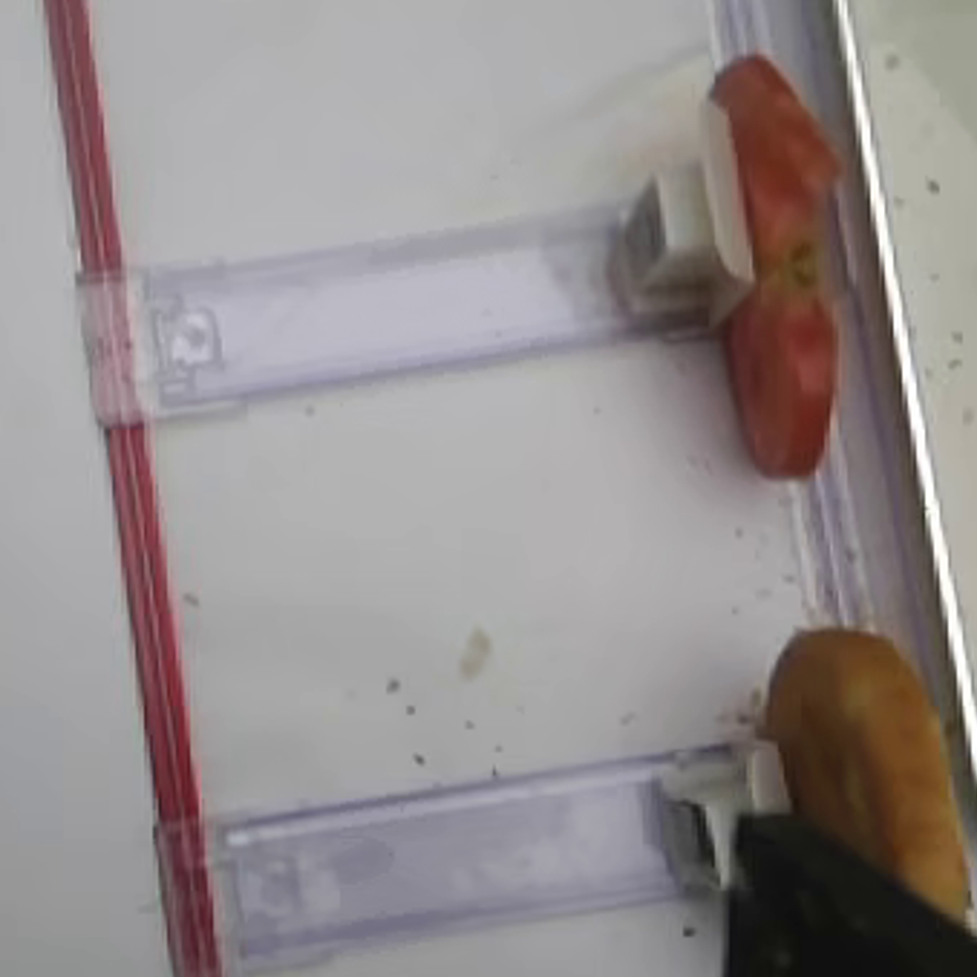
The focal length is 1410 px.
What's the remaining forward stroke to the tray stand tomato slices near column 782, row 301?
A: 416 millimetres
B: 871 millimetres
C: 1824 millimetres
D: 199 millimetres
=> D
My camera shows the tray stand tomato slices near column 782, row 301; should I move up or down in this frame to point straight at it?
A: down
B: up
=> B
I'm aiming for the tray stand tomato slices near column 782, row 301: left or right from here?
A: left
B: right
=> B
